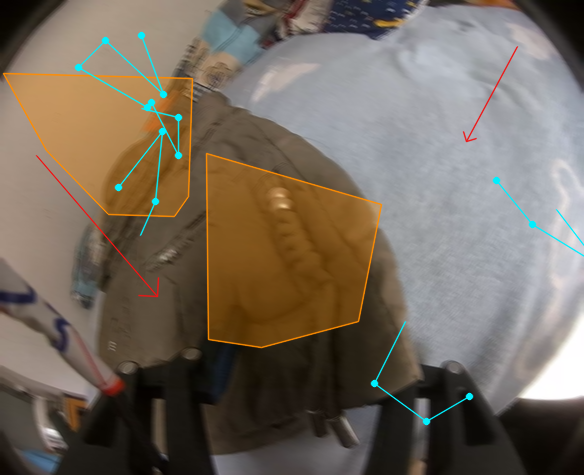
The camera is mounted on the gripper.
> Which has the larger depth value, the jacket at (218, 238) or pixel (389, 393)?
the jacket at (218, 238)
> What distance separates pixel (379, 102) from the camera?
~13.8 cm
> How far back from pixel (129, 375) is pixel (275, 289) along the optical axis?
~4.4 cm
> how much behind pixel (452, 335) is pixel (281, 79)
~20.8 cm
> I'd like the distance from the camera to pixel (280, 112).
~22.8 cm
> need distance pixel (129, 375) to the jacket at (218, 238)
~9.3 cm
